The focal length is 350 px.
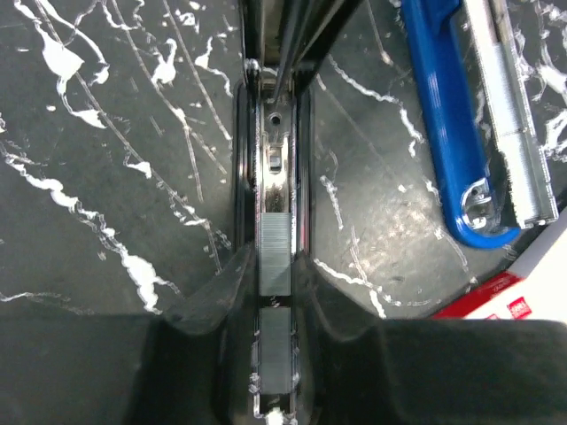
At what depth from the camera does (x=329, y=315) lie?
7.8cm

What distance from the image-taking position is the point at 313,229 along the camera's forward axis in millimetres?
170

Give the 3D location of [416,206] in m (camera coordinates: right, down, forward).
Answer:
(0.069, -0.004, 0.171)

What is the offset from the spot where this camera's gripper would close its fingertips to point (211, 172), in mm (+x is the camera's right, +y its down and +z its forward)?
(-30, -39, 17)

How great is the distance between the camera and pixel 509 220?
0.142 meters

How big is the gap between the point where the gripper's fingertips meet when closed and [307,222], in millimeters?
29

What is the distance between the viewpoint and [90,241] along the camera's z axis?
16.7cm

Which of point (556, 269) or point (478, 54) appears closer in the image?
point (478, 54)

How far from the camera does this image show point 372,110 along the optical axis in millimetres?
167

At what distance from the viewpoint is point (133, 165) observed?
0.543 ft

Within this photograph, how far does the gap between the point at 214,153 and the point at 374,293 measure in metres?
0.104

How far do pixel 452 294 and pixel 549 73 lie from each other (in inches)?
4.68

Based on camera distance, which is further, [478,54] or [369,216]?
[369,216]

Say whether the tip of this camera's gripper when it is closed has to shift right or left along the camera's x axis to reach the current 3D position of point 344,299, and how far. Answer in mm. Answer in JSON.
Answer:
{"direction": "right", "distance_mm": 19}

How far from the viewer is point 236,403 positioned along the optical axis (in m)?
0.073

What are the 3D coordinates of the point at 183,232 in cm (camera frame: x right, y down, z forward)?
(-4.5, 0.8, 16.8)

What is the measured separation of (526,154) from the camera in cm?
14.0

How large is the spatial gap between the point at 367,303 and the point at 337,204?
2.04 inches

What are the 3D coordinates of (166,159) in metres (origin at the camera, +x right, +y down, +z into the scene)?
(-0.053, -0.026, 0.166)

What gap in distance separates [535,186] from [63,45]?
0.218m

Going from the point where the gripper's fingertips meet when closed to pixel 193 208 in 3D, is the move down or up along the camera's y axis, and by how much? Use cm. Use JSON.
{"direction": "up", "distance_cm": 2.2}

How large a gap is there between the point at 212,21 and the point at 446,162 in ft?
0.422

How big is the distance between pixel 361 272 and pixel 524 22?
145mm

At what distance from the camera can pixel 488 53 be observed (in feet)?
0.456
